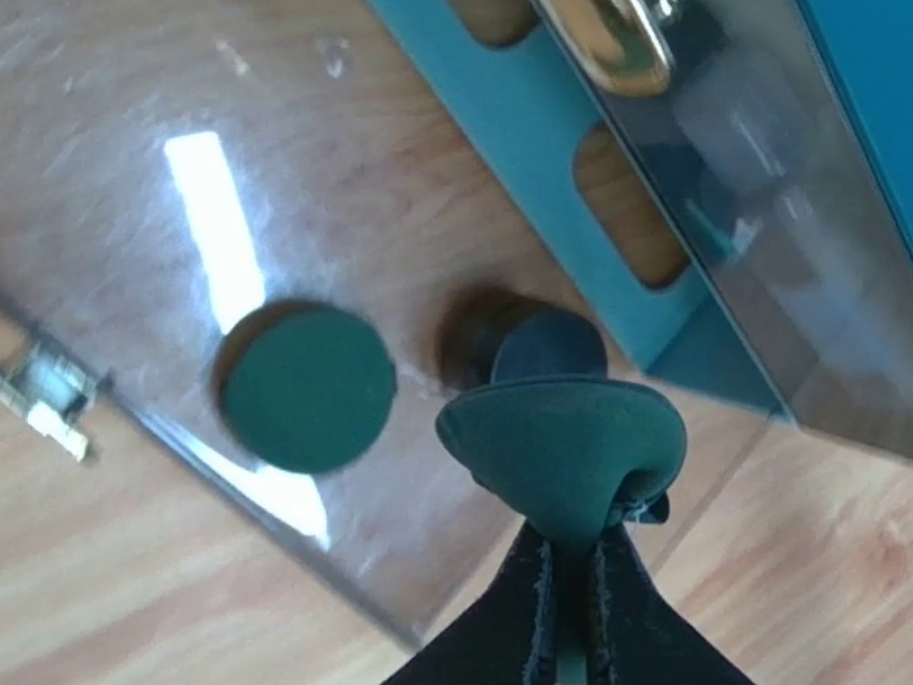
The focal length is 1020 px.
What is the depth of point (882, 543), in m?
0.518
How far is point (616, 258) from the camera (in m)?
0.368
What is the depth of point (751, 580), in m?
0.460
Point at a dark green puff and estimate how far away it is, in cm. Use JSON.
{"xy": [563, 446], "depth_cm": 13.2}
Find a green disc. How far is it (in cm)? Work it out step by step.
Pixel: (310, 387)
Endpoints: (225, 372), (392, 406)
Apparent size = √((392 - 225)² + (406 - 372)²) = 170 px
Real size ≈ 5.2 cm
Depth = focal length · real size / apparent size = 1020 · 5.2 / 170 = 31.2 cm
